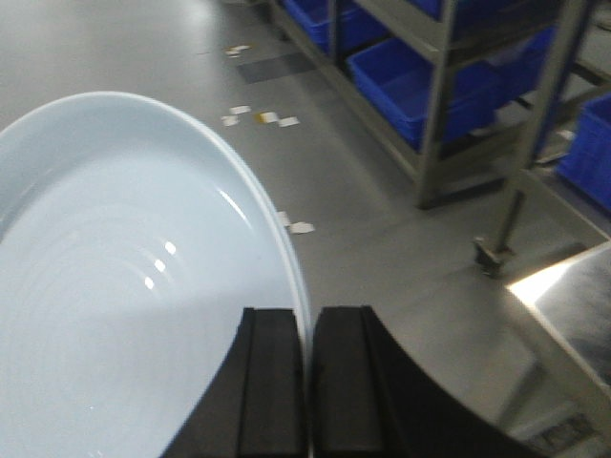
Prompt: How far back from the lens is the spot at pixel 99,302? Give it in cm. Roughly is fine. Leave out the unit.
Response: 17

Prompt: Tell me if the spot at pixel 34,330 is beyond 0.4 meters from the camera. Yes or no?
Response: no

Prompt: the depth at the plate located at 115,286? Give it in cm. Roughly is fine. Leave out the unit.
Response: 17

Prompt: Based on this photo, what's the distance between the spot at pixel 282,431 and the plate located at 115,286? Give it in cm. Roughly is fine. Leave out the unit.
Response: 12

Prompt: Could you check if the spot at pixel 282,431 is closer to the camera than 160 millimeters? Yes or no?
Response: yes

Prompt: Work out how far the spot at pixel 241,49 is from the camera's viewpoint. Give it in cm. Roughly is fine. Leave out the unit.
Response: 216

